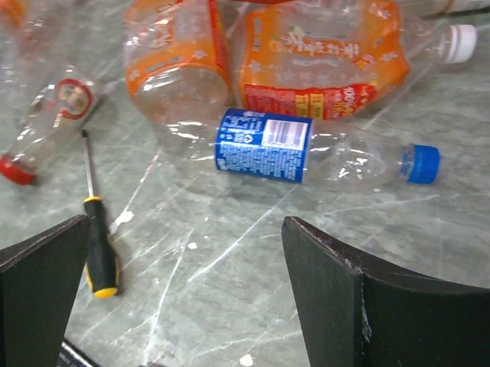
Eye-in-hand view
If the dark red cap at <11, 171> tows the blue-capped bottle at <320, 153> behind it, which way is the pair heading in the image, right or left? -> Left.
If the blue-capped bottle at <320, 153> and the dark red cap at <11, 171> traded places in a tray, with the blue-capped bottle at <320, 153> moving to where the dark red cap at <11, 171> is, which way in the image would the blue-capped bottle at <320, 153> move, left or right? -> Left.
